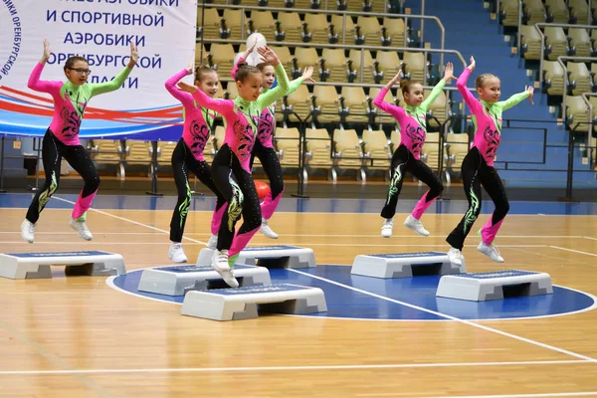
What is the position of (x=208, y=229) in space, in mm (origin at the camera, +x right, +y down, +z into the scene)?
(-1145, 386, 13141)

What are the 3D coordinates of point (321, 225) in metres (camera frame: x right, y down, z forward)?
(0.32, 0.36, 14.02)

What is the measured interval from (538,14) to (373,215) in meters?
10.8

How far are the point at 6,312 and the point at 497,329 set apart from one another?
3.41 m

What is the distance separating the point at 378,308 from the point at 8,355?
10.1 ft

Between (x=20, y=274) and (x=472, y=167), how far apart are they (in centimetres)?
417

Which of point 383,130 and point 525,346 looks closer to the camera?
point 525,346

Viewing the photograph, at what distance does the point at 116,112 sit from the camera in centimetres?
1598

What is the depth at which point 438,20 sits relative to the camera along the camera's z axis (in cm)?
2167

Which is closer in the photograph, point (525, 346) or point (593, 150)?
point (525, 346)

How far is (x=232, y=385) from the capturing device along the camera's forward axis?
17.4 ft

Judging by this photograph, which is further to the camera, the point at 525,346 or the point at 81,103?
the point at 81,103

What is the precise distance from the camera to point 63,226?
12789mm

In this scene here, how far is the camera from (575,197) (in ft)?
66.1

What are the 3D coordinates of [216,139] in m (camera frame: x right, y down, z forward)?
(-1.50, -1.08, 18.92)

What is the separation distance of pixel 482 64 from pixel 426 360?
698 inches

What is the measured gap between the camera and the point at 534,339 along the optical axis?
683cm

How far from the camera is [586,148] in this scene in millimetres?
21250

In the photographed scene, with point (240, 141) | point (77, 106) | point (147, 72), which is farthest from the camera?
point (147, 72)

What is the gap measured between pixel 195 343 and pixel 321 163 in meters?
13.6

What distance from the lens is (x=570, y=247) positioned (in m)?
12.6

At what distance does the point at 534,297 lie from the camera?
8.80 metres

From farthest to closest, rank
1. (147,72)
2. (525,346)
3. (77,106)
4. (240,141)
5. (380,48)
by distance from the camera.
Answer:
(380,48)
(147,72)
(77,106)
(240,141)
(525,346)
